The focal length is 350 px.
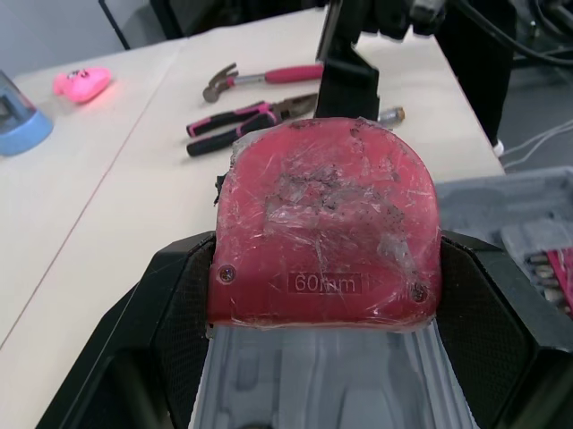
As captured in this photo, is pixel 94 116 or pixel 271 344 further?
pixel 94 116

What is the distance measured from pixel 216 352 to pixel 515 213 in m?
0.211

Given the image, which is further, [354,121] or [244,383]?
[244,383]

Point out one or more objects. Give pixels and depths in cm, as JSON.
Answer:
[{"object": "scuffed red tape measure", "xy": [326, 223], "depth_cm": 8.7}]

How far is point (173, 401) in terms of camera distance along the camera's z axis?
0.214 ft

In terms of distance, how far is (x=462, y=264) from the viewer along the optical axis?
3.13 inches

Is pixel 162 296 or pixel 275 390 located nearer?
pixel 162 296

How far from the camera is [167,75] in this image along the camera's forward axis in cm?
54.5

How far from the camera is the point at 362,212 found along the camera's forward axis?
8.8 centimetres

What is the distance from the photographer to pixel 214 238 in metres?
0.097

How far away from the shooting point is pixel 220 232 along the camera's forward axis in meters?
0.091

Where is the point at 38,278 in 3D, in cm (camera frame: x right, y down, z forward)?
(-22.0, 6.0, 30.5)

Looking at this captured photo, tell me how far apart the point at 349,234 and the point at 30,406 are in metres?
0.259

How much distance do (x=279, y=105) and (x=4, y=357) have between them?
12.84 inches

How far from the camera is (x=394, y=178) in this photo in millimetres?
92

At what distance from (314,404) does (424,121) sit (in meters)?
0.265

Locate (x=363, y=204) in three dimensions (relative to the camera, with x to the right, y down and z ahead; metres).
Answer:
(0.019, -0.002, 0.089)

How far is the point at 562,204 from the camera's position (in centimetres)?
22.6
